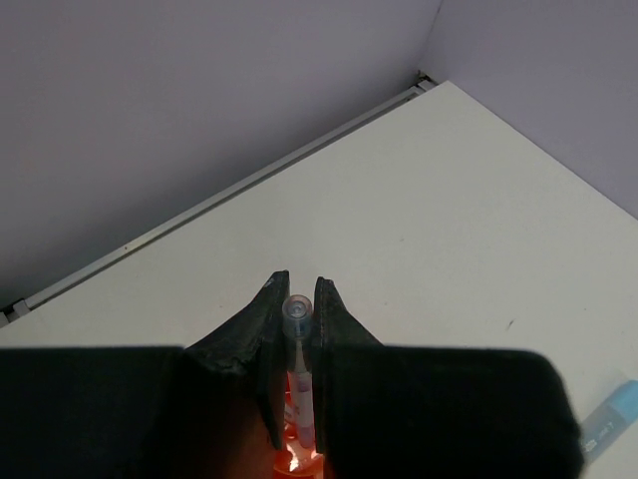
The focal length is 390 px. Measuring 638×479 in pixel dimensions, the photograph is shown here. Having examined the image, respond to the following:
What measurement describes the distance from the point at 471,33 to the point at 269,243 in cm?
41.1

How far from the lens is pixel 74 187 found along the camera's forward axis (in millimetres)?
345

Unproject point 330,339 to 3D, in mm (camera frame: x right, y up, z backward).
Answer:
(2, -21, -85)

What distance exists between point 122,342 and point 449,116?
501 mm

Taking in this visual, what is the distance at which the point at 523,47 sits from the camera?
1.627 ft

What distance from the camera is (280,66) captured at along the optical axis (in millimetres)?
418

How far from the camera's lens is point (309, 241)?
422 mm

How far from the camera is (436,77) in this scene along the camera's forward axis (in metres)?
0.615

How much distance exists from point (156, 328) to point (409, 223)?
28.9 centimetres

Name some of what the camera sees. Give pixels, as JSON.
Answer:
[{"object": "orange cup", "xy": [287, 458]}, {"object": "clear pen", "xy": [297, 310]}]

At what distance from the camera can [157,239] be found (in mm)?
404

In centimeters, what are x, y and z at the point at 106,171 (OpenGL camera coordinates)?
(-19.5, 6.6, -35.6)

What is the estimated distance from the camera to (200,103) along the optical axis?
37.9 cm

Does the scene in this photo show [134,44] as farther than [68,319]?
No

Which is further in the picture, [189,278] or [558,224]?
[558,224]

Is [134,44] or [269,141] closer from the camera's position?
[134,44]

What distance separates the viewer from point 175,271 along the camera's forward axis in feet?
1.258

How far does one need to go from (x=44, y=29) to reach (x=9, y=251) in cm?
19.7
